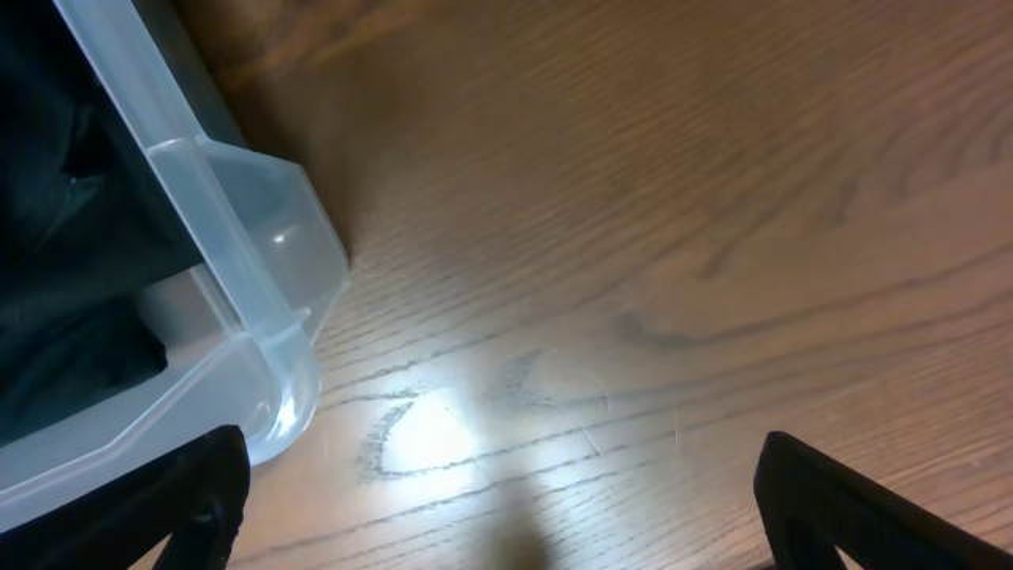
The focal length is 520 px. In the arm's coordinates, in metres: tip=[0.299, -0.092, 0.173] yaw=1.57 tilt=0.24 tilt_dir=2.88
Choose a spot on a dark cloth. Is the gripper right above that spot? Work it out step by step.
Dark cloth: pixel (92, 231)
Spot straight below the gripper: (482, 279)
Offset right in the picture ≈ -0.151 m
Offset up in the picture ≈ 0.032 m
Picture right, in the arm's axes = (cos(yaw), sin(yaw)) = (cos(1.57), sin(1.57)) = (0.001, 1.000)
Picture up, in the arm's axes = (-sin(yaw), cos(yaw)) = (-1.000, 0.001)
Move = offset right * picture right + offset up * picture up = -0.151 * (0.001, 1.000) + 0.032 * (-1.000, 0.001) = (-0.032, -0.151) m
New position = tip + move = (0.299, -0.092) + (-0.032, -0.151) = (0.267, -0.243) m
Length of the move = sqrt((-0.032)^2 + (-0.151)^2) = 0.154 m
Lined up (within 0.02 m)? 0.154 >= 0.02, so no
